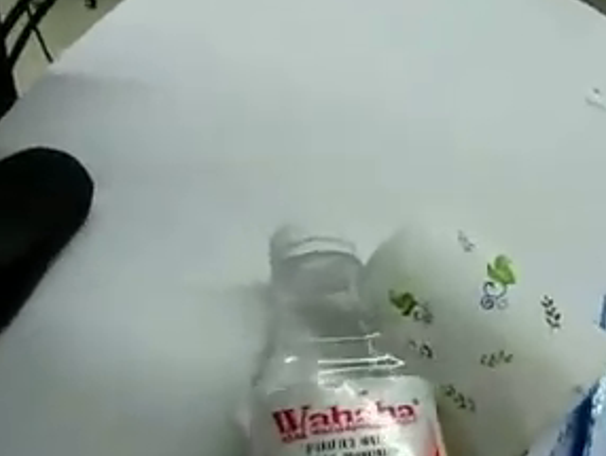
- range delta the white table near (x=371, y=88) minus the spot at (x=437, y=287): 6.7 inches
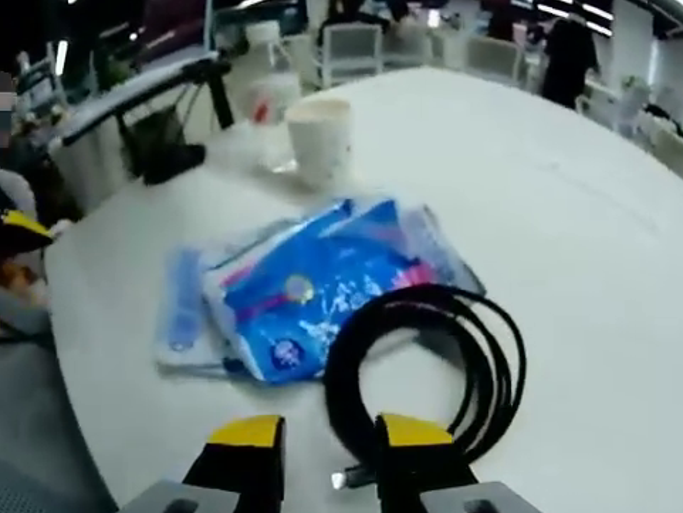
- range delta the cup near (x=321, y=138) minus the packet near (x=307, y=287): 2.8 inches
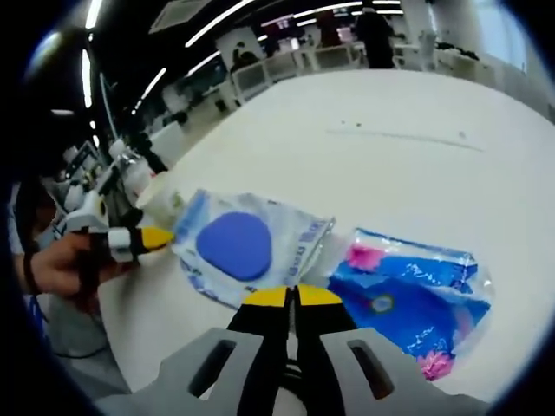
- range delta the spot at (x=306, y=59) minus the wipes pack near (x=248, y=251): 87.8 inches
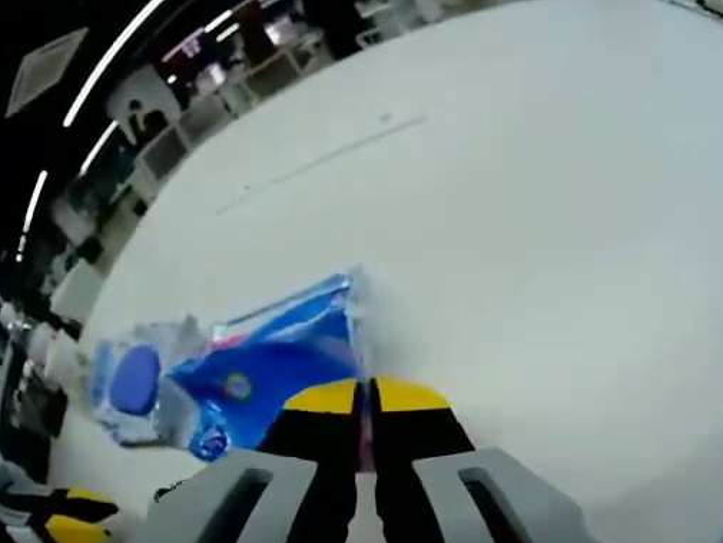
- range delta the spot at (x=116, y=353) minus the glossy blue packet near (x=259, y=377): 4.3 inches
